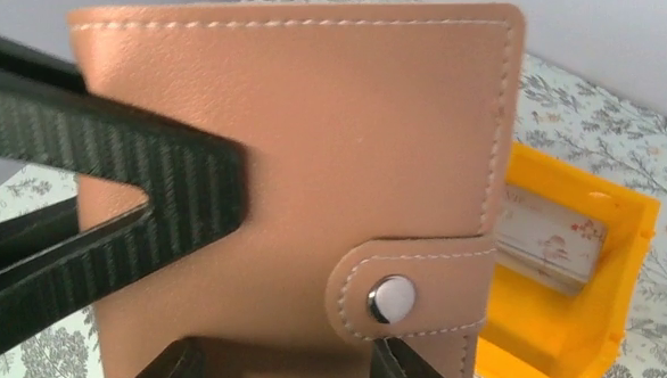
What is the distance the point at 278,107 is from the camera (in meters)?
0.079

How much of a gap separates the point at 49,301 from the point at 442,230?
0.069 metres

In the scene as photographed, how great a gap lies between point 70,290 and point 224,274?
0.026 metres

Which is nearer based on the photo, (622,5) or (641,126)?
(622,5)

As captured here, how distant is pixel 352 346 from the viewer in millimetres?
95

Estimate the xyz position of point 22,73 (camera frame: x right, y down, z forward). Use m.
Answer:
(-0.050, -0.019, 0.074)

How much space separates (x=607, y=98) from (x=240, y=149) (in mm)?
574

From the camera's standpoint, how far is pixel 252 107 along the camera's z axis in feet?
0.256

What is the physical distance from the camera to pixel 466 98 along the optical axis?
0.285 feet

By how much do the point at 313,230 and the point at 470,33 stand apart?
1.67 inches

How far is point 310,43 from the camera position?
0.077 meters

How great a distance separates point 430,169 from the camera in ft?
0.290

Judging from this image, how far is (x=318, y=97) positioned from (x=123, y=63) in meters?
0.031

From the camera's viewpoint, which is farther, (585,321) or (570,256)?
(570,256)

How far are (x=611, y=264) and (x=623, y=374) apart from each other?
89mm

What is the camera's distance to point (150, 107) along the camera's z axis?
7.4 centimetres

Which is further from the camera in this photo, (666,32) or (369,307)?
(666,32)

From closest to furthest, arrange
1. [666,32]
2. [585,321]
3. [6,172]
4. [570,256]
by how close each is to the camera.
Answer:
[585,321], [570,256], [666,32], [6,172]

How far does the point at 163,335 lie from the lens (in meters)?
0.088

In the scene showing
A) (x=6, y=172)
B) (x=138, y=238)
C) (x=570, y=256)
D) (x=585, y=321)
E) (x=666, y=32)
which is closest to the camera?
(x=138, y=238)

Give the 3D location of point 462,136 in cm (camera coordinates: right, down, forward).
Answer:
(2.2, -0.9, 8.8)

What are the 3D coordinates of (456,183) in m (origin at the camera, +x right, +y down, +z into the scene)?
(0.022, -0.001, 0.090)

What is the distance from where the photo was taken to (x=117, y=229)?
0.075m
